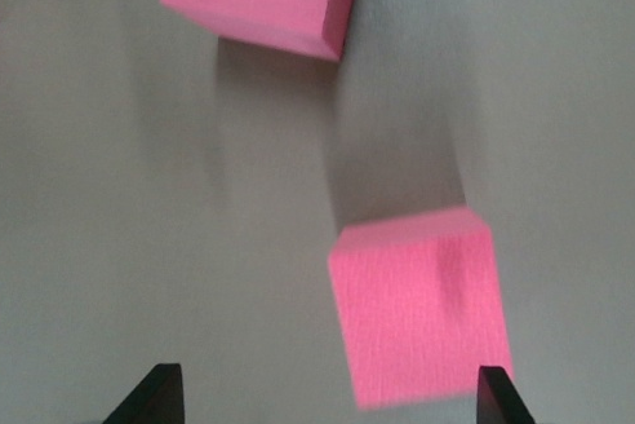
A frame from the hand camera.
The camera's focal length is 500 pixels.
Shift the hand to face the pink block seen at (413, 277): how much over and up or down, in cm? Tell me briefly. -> I'd say 2.9 centimetres to the right and 3.4 centimetres up.
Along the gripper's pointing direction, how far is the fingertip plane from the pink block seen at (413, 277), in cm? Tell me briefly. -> That'd be 2.1 centimetres.
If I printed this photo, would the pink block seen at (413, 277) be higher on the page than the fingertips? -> Yes.
